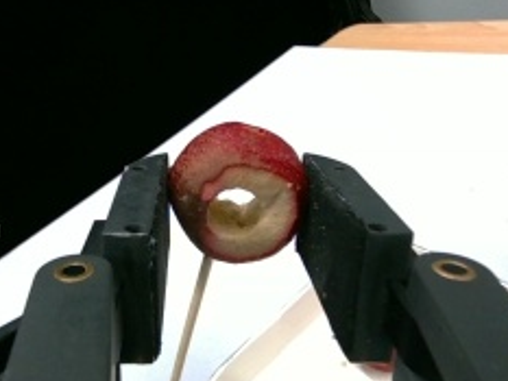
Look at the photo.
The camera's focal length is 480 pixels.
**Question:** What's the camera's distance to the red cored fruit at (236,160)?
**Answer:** 8.9 cm.

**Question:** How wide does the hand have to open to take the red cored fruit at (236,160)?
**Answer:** 2.7 cm.

